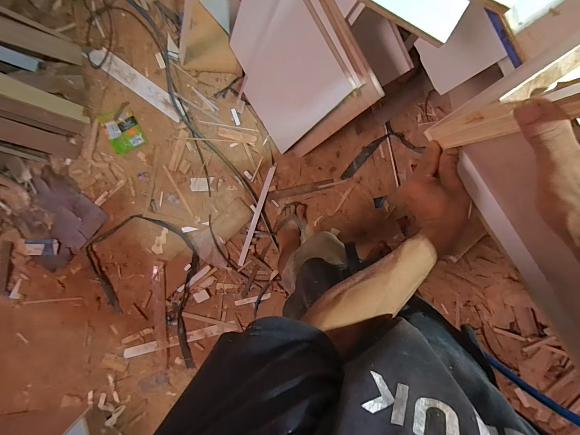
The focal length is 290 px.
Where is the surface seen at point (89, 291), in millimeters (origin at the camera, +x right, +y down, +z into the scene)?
(-951, 352, 1357)

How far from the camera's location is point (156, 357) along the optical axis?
1382 millimetres

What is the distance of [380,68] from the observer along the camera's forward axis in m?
0.883

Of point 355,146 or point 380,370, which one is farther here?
point 355,146

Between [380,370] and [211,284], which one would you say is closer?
[380,370]

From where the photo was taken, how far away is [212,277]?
4.303 ft

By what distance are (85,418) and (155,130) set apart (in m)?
1.466

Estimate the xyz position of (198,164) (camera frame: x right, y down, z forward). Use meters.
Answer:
(-0.400, -0.230, 1.250)

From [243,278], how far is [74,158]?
93.3 centimetres

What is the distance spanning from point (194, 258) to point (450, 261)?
1.121 m

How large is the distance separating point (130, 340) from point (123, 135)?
974 mm

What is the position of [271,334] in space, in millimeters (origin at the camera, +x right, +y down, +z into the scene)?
(-20, 126, 306)

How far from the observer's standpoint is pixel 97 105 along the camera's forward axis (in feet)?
4.069

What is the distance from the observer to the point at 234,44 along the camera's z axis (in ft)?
3.672

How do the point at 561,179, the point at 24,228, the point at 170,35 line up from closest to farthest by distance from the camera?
1. the point at 561,179
2. the point at 170,35
3. the point at 24,228

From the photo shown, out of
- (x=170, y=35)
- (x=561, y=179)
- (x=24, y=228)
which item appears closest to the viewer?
(x=561, y=179)

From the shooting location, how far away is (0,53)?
3.479ft

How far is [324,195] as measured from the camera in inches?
48.95

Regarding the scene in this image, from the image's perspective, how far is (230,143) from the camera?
48.84 inches

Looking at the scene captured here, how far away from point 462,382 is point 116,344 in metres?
1.595

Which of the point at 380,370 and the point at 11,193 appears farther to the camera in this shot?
the point at 11,193

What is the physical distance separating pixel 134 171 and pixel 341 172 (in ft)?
3.028

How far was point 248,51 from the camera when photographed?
3.472 feet
